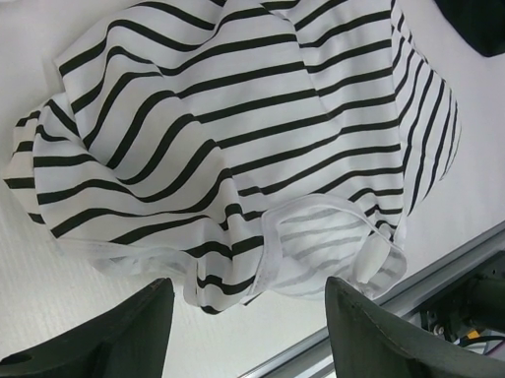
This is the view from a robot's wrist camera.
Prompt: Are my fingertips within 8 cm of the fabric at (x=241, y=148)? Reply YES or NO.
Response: NO.

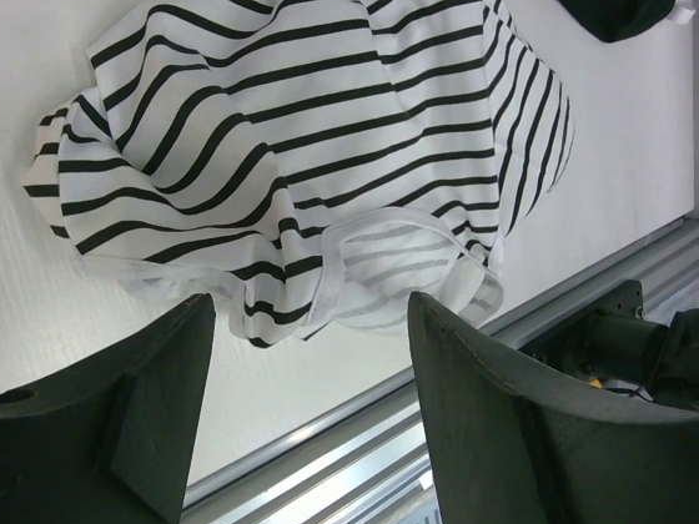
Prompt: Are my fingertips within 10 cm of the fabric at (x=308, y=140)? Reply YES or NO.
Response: NO.

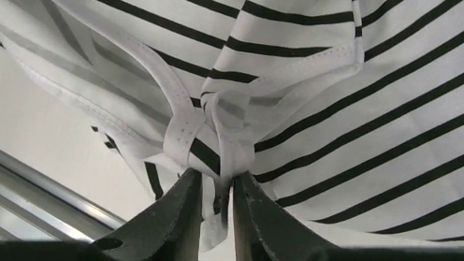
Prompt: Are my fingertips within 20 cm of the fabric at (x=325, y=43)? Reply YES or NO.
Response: YES.

